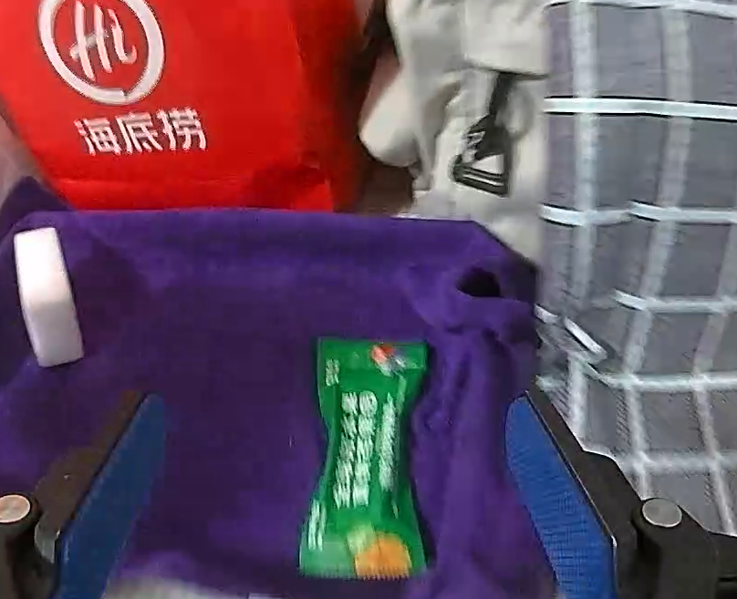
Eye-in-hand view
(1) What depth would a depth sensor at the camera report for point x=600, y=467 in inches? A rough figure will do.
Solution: ~3 in
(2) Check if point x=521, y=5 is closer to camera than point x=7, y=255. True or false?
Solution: true
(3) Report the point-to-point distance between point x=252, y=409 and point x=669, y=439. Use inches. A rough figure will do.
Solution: ~8 in
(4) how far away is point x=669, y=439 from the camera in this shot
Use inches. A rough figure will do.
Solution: ~9 in
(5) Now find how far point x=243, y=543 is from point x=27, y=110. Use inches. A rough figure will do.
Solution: ~12 in
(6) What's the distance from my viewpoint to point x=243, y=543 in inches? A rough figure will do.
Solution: ~9 in
